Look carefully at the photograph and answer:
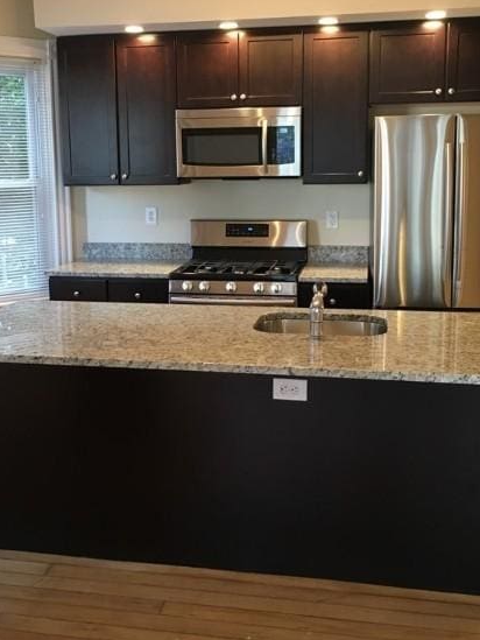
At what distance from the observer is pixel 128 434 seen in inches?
103

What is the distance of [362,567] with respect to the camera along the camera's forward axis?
8.41 ft

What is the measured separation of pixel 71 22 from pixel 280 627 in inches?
133

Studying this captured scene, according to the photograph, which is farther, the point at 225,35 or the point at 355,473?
the point at 225,35

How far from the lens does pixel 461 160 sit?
3.74 meters

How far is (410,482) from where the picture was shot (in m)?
2.46

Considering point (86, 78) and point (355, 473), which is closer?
point (355, 473)

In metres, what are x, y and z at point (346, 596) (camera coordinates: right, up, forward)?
(0.37, -0.96, 2.51)

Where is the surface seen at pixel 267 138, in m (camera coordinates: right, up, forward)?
(0.17, 1.10, 4.10)

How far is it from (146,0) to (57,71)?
87 cm

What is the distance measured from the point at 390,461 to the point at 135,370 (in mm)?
966

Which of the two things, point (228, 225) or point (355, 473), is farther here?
point (228, 225)

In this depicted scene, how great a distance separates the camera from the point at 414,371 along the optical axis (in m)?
2.16

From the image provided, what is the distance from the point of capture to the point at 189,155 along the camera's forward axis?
424 centimetres

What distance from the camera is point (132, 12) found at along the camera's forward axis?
12.7ft

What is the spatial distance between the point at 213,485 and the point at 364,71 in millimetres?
2616

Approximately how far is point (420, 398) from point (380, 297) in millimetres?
1630

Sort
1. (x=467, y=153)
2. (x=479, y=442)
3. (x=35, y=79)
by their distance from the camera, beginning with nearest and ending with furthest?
(x=479, y=442) → (x=467, y=153) → (x=35, y=79)

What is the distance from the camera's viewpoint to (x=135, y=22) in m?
3.92

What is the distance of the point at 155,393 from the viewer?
2566 mm

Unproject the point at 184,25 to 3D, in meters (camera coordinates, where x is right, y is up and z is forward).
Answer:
(-0.32, 1.73, 3.94)

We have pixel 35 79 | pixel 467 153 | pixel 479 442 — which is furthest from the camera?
pixel 35 79

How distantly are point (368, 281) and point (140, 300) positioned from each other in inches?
54.2
